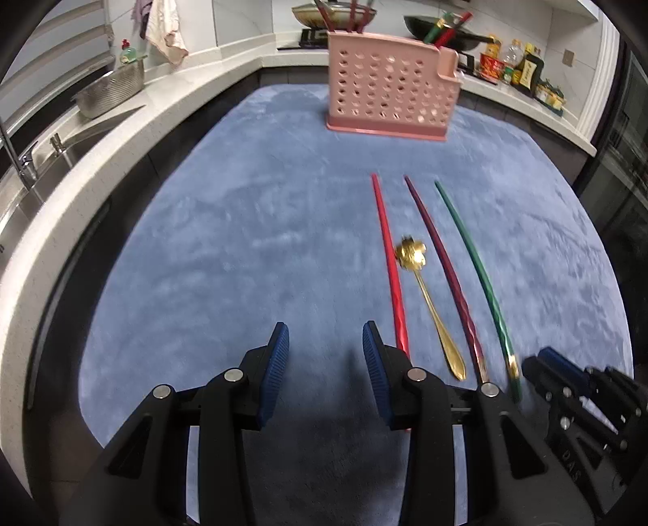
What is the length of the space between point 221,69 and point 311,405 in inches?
26.89

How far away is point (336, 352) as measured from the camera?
160mm

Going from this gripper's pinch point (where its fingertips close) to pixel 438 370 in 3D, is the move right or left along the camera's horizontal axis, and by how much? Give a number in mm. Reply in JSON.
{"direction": "right", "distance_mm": 80}

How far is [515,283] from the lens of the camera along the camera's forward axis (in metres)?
0.187

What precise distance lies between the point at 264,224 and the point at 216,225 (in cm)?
4.9

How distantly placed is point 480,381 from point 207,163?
371mm

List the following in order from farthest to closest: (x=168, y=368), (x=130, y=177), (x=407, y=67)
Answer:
(x=130, y=177), (x=407, y=67), (x=168, y=368)

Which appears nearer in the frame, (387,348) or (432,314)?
(387,348)

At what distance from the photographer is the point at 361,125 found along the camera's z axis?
1.018 ft

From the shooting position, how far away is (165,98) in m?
0.328

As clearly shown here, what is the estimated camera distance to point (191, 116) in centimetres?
35.7

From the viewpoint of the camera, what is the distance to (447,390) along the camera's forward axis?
6.6cm

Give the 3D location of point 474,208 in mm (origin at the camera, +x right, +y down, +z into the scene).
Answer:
(167, -60, 239)

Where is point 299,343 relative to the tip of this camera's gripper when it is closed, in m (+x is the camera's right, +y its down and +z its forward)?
(-0.017, 0.020, 0.033)

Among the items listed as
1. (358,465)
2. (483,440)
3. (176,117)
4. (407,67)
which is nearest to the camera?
(483,440)

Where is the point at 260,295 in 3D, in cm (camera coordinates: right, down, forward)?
(-4.8, 2.5, 18.3)

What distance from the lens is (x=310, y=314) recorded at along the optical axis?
175mm

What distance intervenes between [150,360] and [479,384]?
0.819 feet

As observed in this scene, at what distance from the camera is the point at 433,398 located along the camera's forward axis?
63 millimetres

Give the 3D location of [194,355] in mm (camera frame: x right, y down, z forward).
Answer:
(-95, 68, 154)

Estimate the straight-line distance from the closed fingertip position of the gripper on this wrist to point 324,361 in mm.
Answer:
40

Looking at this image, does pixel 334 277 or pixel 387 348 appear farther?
pixel 334 277

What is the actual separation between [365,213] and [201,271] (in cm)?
15.6

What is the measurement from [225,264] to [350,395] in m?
0.141

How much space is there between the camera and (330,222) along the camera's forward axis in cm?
22.2

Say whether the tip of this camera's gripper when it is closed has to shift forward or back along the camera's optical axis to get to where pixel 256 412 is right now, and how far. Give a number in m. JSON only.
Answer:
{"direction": "back", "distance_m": 0.067}

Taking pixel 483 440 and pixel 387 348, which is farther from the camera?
pixel 387 348
